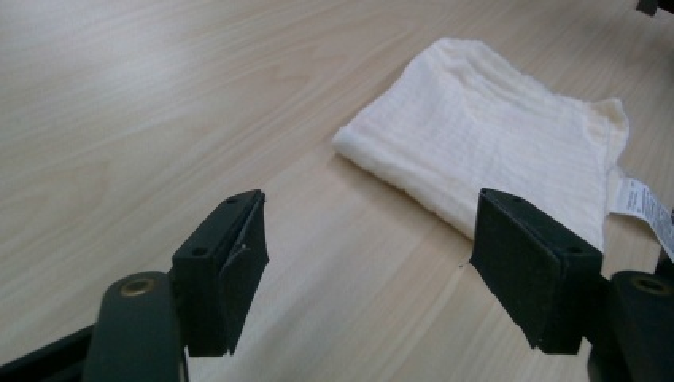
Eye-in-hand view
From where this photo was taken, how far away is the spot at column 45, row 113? Approximately 19.0 cm.
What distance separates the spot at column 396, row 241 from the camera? Close to 18.4 cm.
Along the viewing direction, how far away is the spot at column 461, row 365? I'd say 15.6 cm.
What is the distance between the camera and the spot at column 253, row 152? That's 20.0 cm.
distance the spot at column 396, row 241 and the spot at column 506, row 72 I get 18.6 cm.
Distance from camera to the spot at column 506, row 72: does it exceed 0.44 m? no
